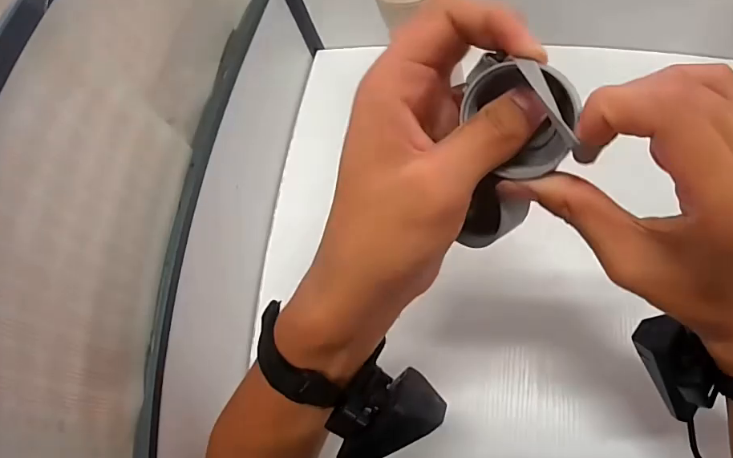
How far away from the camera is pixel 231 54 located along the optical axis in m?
0.421

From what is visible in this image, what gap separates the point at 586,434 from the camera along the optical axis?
13.73 inches

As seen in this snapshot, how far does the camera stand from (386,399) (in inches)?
9.37

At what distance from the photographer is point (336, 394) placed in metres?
0.246

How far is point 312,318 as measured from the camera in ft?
0.700

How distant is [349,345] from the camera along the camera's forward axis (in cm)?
22.9

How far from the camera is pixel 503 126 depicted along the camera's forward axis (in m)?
0.176

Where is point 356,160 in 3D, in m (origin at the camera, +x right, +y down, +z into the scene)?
(-0.004, -0.027, 0.192)

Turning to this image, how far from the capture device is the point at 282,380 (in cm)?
24.7

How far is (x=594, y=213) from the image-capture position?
0.175m
